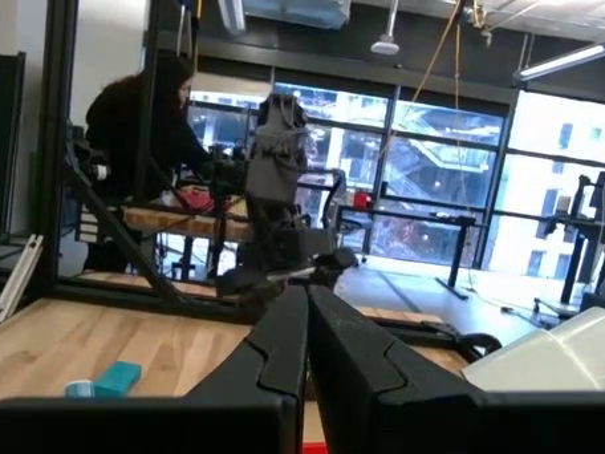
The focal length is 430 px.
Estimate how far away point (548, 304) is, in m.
3.771
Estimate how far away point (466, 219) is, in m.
4.485
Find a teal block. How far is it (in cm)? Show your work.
Position in the image: (121, 376)
Edges: (98, 378), (138, 378)
Span in the image = 138 - 98 = 40 px
True span ~ 4.4 cm
Depth = focal length * true span / span in the image = 430 * 4.4 / 40 = 47.3 cm
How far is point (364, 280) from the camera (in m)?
4.111
